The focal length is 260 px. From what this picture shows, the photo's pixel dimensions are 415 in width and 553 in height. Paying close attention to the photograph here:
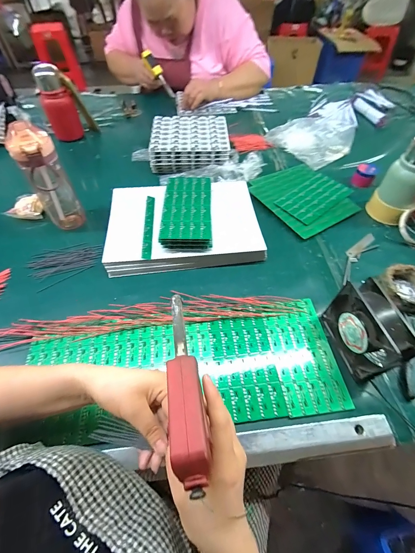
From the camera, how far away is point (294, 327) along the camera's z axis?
18.00 inches

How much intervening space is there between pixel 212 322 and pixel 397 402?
0.308 m

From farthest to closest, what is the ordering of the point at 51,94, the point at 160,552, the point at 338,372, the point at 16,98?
the point at 16,98, the point at 51,94, the point at 338,372, the point at 160,552

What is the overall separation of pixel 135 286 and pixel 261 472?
1.310 ft

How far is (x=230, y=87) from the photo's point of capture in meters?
0.886

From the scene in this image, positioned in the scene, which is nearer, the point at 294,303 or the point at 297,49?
the point at 294,303

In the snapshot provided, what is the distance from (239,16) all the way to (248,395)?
1145mm

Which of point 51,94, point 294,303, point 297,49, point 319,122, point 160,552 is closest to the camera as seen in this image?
point 160,552

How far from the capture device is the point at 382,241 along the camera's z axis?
1.908ft

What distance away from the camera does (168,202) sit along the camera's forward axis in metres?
0.551

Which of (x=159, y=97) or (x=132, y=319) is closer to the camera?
(x=132, y=319)

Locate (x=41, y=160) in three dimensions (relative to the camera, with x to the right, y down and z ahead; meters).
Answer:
(-0.295, -0.206, 0.460)

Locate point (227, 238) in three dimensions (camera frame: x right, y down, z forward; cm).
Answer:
(5.1, -9.8, 65.8)

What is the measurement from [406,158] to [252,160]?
0.332 metres

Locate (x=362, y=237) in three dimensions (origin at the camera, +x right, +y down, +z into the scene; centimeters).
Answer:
(35.0, -8.7, 58.2)

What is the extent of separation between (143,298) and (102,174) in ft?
1.768

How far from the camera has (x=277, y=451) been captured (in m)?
0.347

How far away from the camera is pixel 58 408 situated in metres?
0.300

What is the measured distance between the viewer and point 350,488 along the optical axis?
2.409 feet

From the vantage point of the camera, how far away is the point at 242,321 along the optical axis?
464 millimetres

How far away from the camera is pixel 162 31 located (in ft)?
2.752

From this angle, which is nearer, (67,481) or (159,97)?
(67,481)

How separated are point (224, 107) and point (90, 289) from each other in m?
0.801
